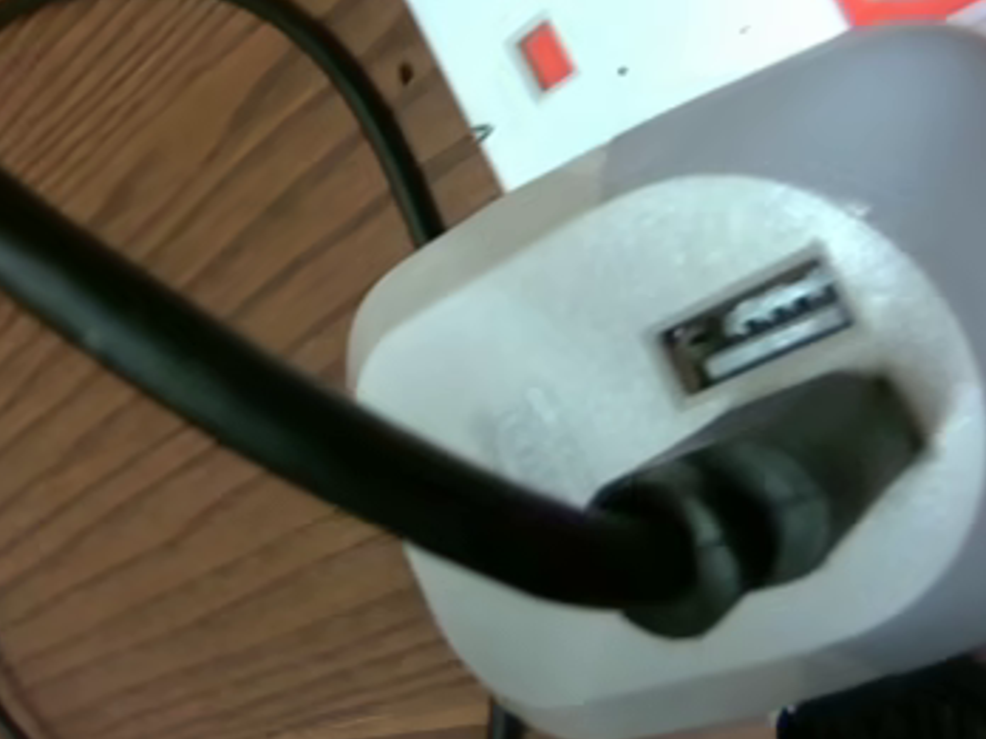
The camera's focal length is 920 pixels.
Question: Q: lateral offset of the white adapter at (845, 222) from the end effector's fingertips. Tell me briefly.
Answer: 3.1 centimetres right or so.

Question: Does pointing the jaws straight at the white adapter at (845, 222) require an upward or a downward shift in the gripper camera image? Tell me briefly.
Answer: Up, in the camera frame.

